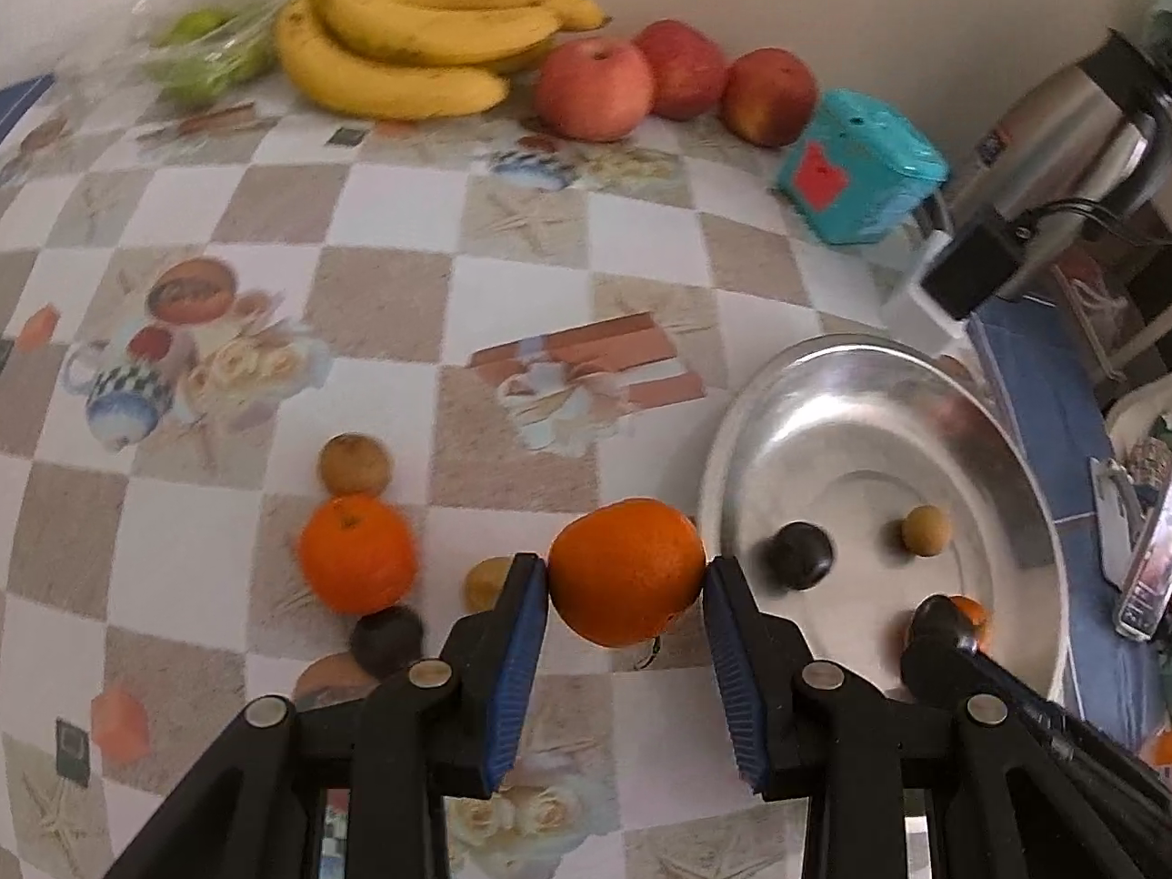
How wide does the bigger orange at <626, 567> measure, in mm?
35 millimetres
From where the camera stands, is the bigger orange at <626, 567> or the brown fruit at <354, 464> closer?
The bigger orange
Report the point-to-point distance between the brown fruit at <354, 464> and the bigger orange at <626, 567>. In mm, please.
112 millimetres
